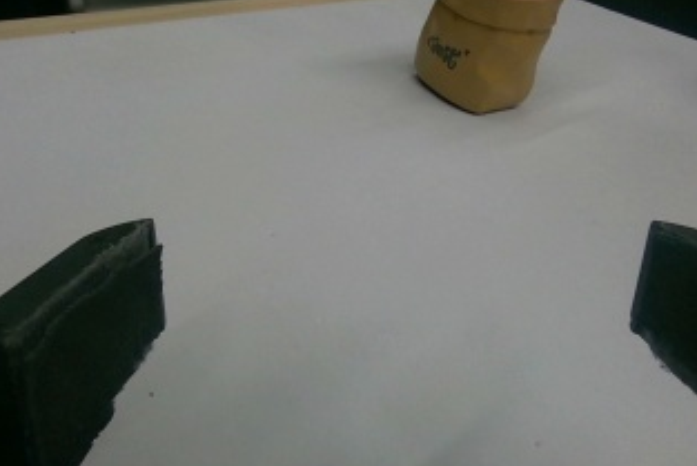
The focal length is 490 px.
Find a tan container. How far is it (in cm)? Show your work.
Position in the image: (486, 30)
Edges: (428, 19), (538, 57)
Apparent span = √((538 - 428)² + (57 - 19)²) = 116 px
Real span ≈ 7.5 cm
Depth = focal length · real span / apparent span = 490 · 7.5 / 116 = 31.7 cm
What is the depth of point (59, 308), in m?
0.062
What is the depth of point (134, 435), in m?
0.139
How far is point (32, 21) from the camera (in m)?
0.398
